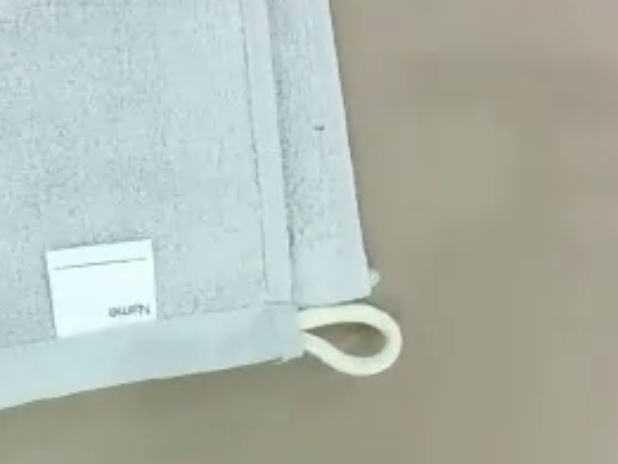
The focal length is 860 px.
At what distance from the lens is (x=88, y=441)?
0.263m

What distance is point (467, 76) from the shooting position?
0.860ft

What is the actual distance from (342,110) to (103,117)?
7.0 cm

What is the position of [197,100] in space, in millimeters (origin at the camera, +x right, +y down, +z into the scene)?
(-31, -38, 244)

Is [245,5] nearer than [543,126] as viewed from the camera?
Yes

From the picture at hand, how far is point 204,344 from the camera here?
0.263m

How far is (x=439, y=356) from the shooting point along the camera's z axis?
285 mm

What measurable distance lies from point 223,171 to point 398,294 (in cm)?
7.0

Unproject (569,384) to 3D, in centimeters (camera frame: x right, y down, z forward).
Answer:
(9.7, 5.3, 30.2)

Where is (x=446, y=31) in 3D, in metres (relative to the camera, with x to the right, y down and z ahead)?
(0.043, -0.061, 0.257)

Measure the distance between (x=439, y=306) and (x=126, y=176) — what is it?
0.360ft

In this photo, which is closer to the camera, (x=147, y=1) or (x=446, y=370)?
(x=147, y=1)

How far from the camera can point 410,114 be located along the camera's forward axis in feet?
0.856

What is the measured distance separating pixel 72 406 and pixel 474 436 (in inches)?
5.55

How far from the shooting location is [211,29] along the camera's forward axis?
0.786 ft

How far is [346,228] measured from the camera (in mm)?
265

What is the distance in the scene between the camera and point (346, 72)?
253 mm

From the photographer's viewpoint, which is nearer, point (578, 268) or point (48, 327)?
point (48, 327)

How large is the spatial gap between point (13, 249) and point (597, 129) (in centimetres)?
19.2

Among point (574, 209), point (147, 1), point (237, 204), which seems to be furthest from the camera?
point (574, 209)

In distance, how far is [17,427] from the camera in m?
0.256

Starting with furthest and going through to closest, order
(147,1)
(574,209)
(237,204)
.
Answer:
(574,209) → (237,204) → (147,1)

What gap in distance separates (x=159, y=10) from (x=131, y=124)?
3.4 centimetres
